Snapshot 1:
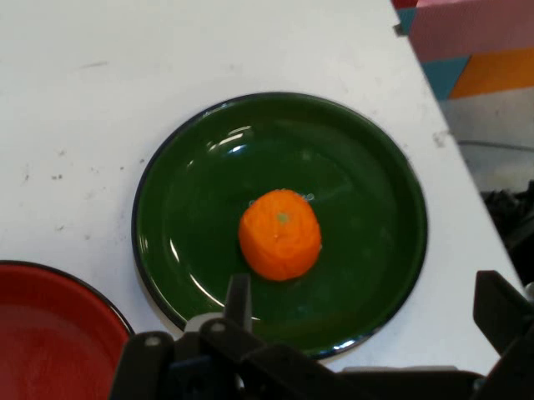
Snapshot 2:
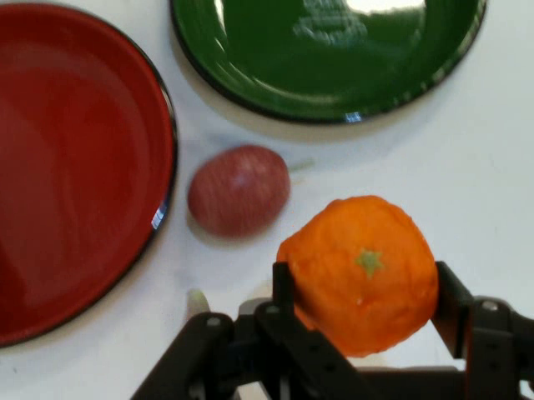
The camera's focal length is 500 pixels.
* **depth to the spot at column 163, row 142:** 34.1 centimetres
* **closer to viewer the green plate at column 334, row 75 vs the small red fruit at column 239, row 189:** the small red fruit
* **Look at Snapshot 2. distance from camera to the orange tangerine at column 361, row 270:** 15.5 centimetres
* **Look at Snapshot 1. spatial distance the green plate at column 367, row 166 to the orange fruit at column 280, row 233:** 11.4 centimetres
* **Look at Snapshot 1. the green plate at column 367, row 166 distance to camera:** 42.7 centimetres
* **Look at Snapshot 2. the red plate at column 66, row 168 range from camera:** 36.1 centimetres
